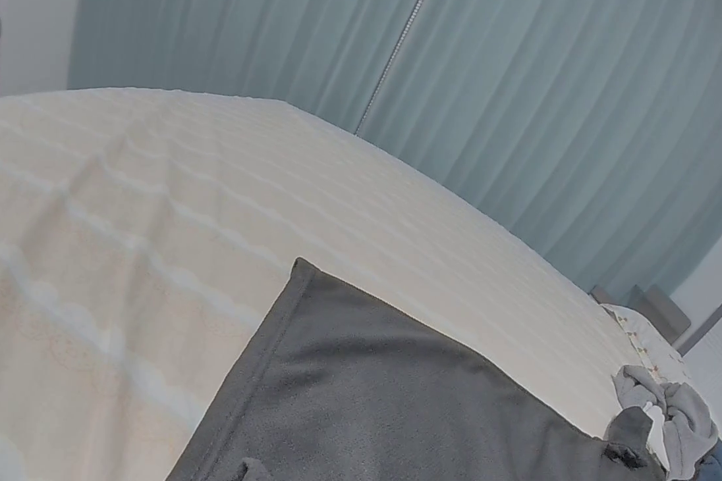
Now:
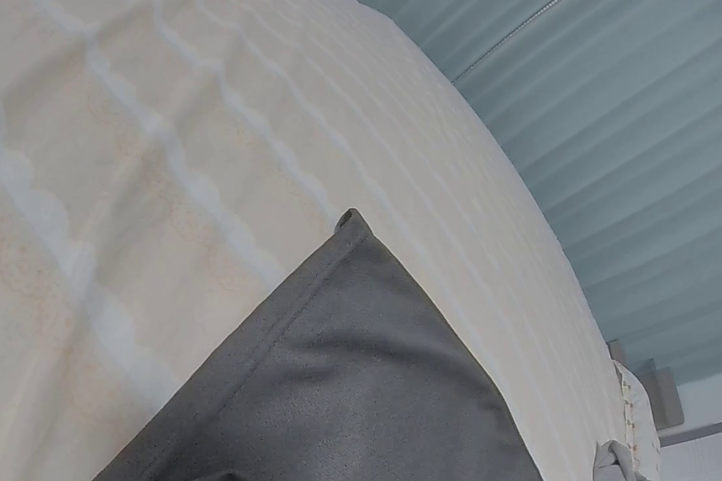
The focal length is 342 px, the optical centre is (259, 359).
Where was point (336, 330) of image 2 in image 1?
[315, 343]
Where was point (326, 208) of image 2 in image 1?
[278, 264]
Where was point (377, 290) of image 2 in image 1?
[338, 308]
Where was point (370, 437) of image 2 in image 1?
[374, 413]
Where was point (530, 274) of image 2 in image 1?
[480, 260]
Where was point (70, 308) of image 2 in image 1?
[113, 372]
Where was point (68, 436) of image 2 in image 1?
[135, 457]
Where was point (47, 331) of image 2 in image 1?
[101, 390]
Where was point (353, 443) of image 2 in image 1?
[360, 420]
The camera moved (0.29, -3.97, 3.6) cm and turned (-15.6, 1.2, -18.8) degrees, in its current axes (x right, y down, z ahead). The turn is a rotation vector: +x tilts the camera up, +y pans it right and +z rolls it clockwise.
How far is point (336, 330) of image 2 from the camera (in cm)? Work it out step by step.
In image 1: (315, 343)
Lens distortion: small
Corrected for the turn = (315, 343) rotated by (15.6, -1.2, 18.8) degrees = (328, 267)
Shift in y = 267 − 330 = -63 px
Pixels from centre = 267 − 359 = -92 px
Depth = (focal length × move down − pixels from centre × move ahead) / shift = (342 × (-3.97) − (-92) × 3.6) / (-63) = (-1357.74 − (-331.2)) / (-63) = -1026.54 / (-63) = 16.3 cm
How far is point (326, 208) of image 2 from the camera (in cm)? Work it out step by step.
In image 1: (278, 264)
Lens distortion: too large to triangulate
Depth by eye ≈ 20.3 cm
